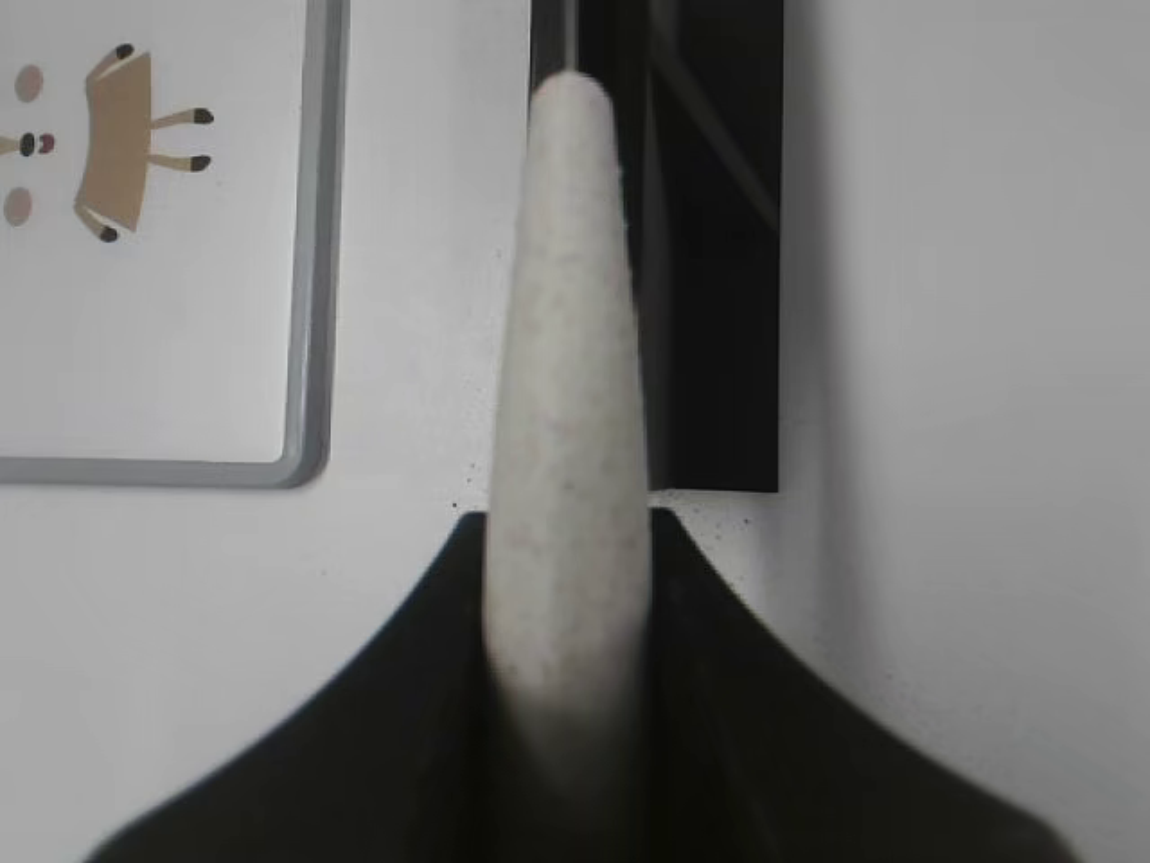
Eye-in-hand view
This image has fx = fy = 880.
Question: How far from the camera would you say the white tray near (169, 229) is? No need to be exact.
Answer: 29 centimetres

